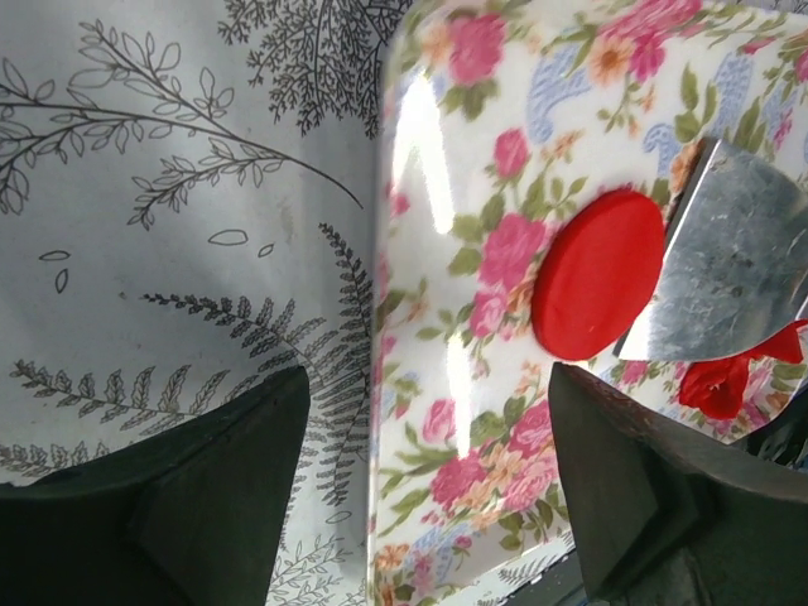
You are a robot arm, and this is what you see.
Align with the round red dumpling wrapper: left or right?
right
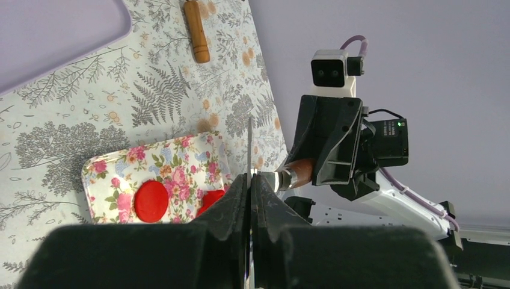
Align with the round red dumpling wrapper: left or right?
left
